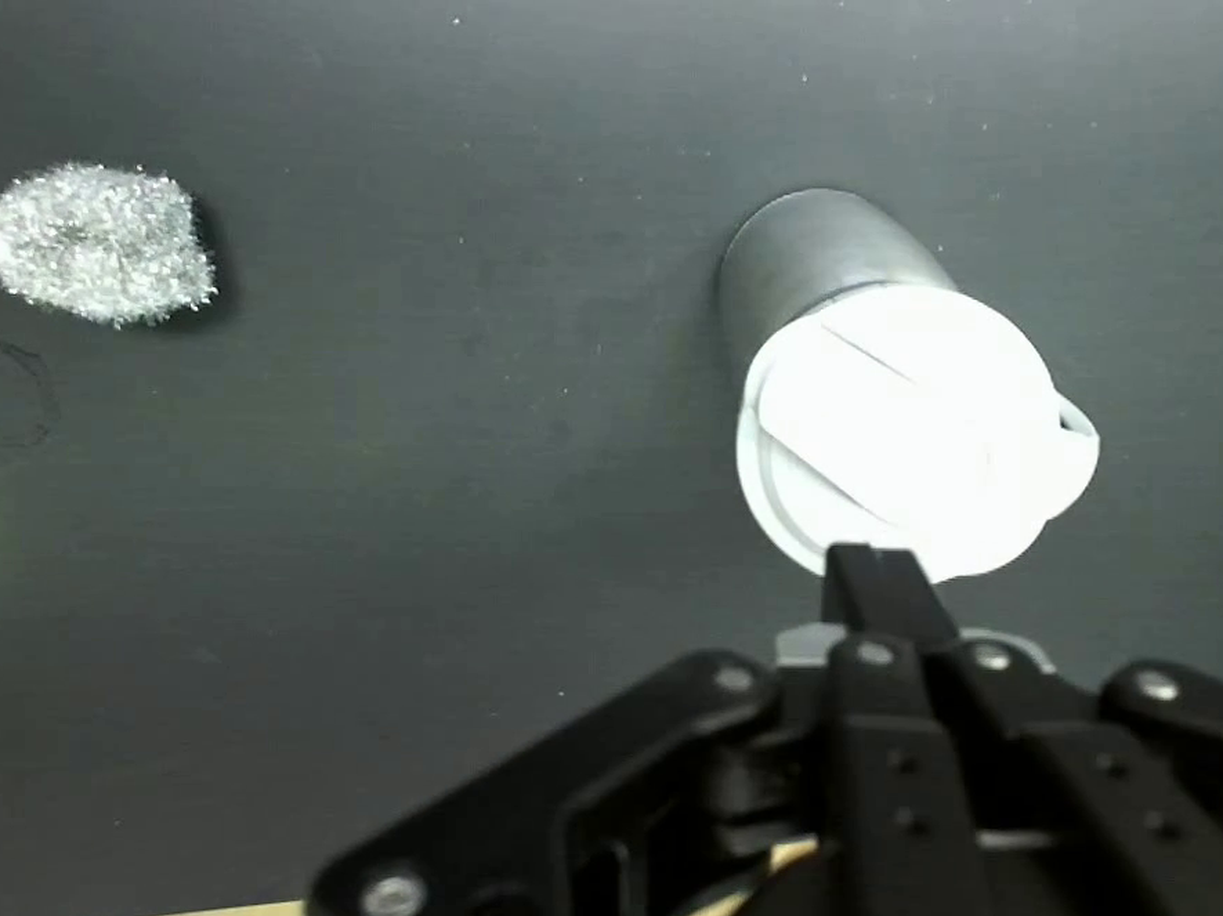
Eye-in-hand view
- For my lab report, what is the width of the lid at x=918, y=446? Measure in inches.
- 3.4 in
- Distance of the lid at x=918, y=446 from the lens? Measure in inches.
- 10.6 in
